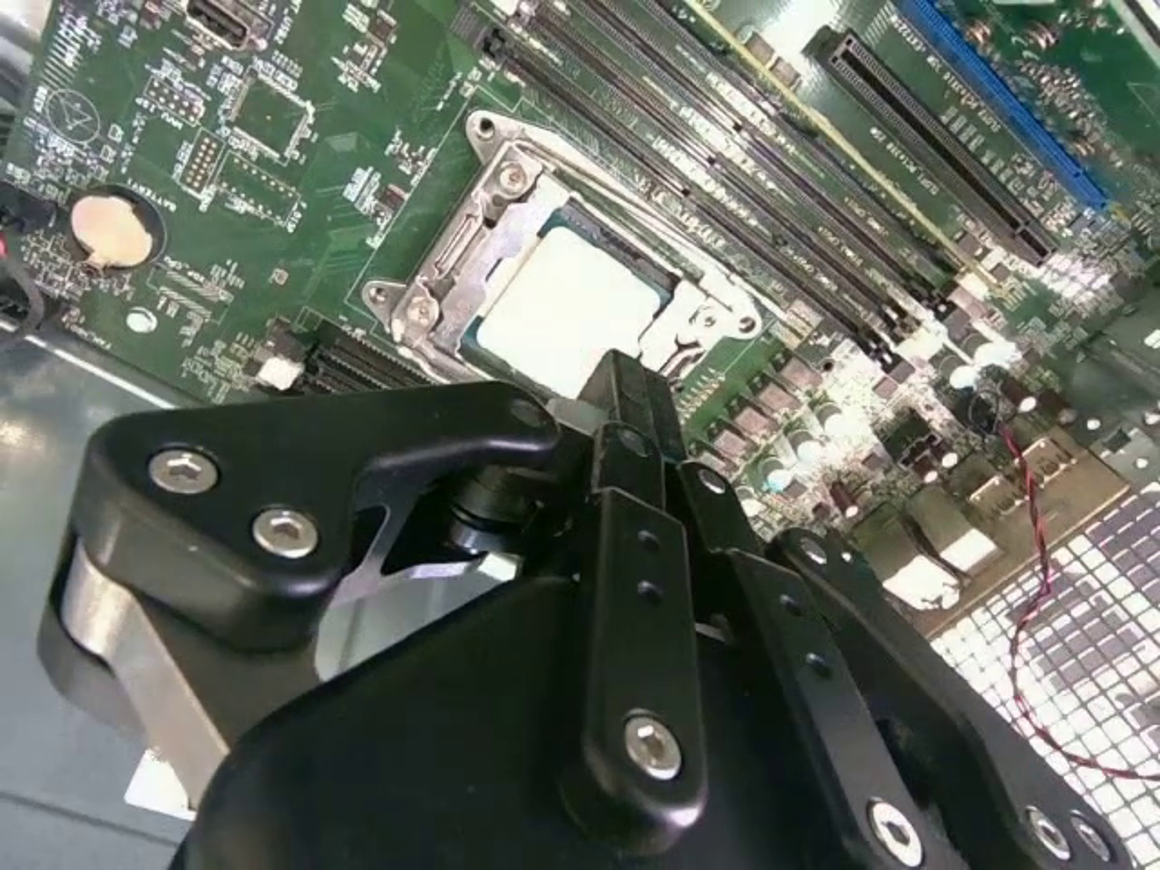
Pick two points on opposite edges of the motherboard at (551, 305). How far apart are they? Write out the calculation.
Physical span ≈ 33.1 cm
Edge pixels: (57, 305), (1144, 305)
Span in the image = 1144 − 57 = 1087 px
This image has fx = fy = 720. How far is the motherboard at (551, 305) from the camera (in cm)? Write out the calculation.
Distance from the camera = focal length × physical span / span in the image = 720 × 33.1 / 1087 = 21.9 cm
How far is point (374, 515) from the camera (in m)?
0.09
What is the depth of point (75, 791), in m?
0.28
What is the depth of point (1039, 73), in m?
0.16
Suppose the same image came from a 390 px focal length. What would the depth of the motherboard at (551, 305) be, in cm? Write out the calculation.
Distance from the camera = focal length × physical span / span in the image = 390 × 33.1 / 1087 = 11.9 cm
